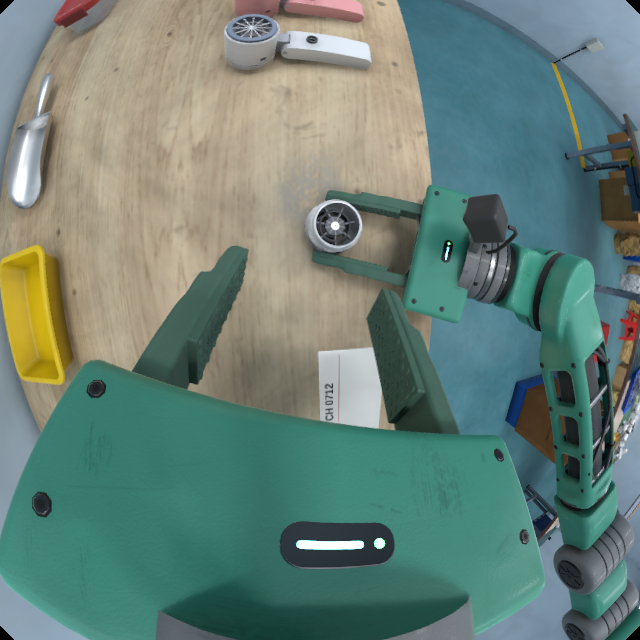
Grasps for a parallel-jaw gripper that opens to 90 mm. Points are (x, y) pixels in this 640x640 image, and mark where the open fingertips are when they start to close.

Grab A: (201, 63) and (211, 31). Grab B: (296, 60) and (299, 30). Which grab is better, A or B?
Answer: B

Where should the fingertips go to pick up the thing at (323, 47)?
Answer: [[281, 27], [301, 66]]

